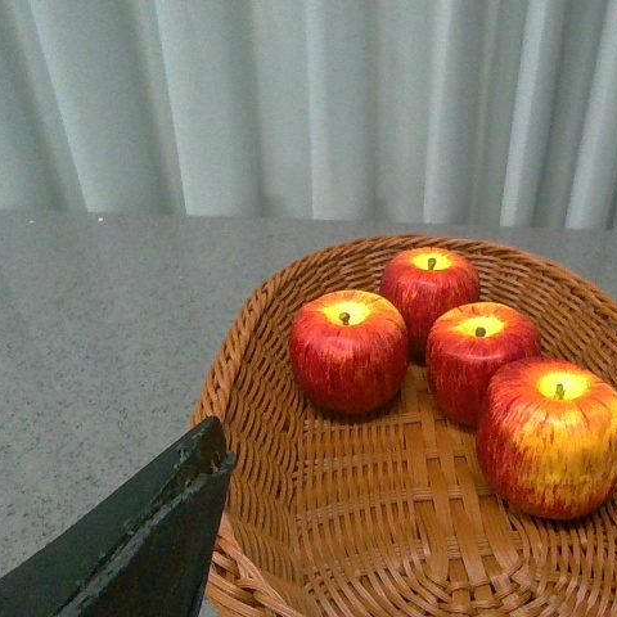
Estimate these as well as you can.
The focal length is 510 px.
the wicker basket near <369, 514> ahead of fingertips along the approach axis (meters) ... 0.09
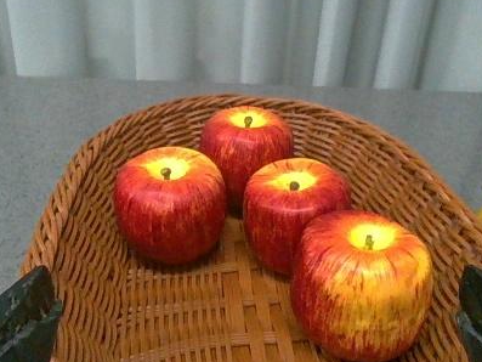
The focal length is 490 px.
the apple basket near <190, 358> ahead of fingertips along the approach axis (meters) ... 0.09
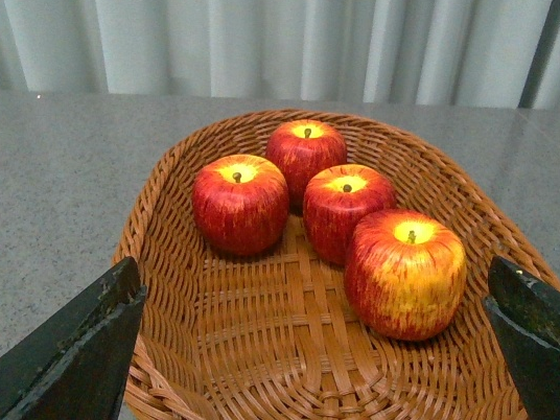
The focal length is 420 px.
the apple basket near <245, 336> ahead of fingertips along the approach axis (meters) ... 0.09
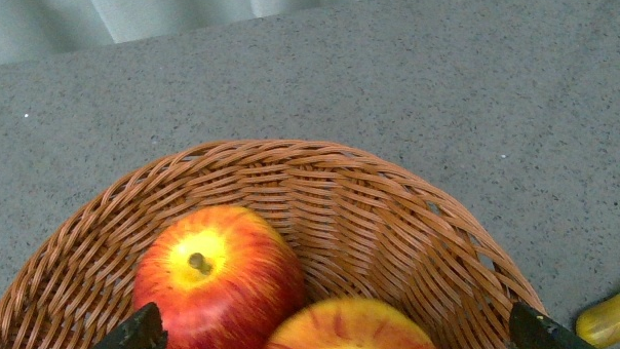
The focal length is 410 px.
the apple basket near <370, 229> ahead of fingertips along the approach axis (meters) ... 0.10
